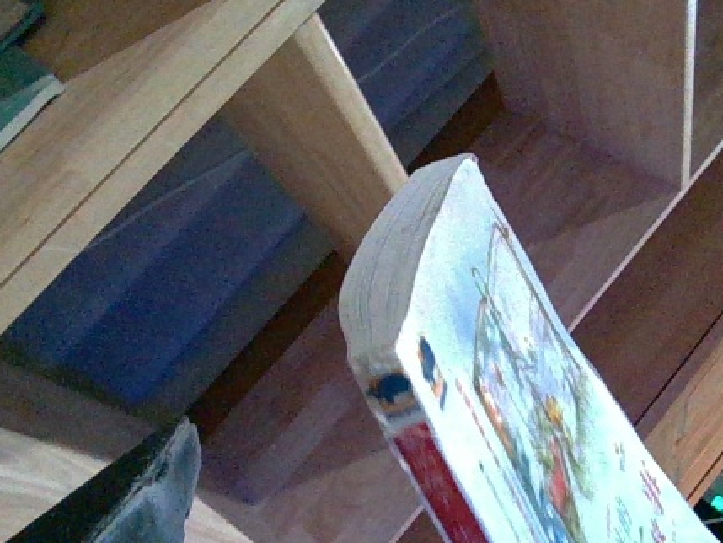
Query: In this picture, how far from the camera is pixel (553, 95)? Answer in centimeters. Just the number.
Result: 85.0
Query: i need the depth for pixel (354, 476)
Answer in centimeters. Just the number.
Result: 80.6
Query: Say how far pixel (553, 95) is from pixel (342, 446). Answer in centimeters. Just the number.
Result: 51.5
